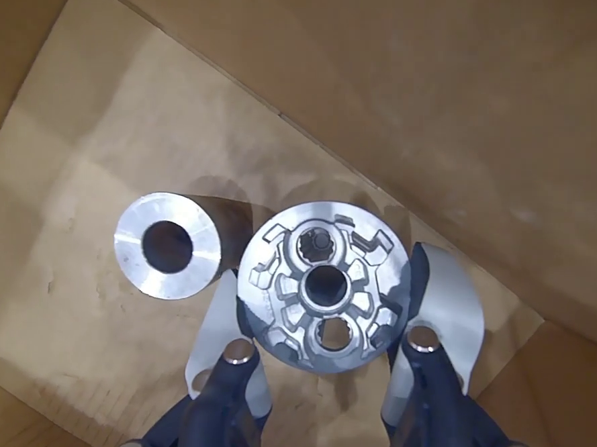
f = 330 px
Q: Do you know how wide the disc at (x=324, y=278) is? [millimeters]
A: 54
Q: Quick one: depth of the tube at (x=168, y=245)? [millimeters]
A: 123
